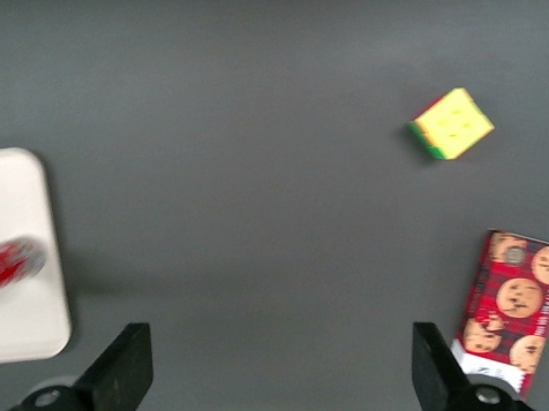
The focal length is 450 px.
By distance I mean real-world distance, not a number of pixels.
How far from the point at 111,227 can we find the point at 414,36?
0.438m

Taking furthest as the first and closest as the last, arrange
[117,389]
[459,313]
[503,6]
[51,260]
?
[51,260] > [459,313] > [503,6] > [117,389]

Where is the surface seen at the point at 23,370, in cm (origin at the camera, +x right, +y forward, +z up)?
(-32.8, 61.6, -21.5)

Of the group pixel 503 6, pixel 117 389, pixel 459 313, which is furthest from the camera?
pixel 459 313

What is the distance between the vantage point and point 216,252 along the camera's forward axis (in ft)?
1.851

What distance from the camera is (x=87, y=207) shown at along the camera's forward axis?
573 millimetres

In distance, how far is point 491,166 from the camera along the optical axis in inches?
20.19

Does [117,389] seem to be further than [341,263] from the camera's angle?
No

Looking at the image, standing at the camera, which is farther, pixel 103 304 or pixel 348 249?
pixel 103 304

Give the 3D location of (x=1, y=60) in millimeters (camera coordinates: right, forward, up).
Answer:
(-334, 555, 179)

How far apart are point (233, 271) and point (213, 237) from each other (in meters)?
0.049

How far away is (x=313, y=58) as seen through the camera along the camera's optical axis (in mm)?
515

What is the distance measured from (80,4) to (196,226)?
0.303 metres

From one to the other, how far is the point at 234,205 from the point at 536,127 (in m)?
0.375

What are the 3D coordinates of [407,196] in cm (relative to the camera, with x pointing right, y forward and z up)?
(16.1, 52.9, 1.1)

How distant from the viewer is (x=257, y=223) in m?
0.553

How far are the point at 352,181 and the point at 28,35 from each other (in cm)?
43.3

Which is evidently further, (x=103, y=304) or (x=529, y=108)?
(x=103, y=304)

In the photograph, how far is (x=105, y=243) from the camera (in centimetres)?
57.8

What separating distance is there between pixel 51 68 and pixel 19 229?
207 millimetres

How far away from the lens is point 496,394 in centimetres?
9.3

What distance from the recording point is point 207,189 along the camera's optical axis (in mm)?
553

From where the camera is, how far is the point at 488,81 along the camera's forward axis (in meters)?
0.498
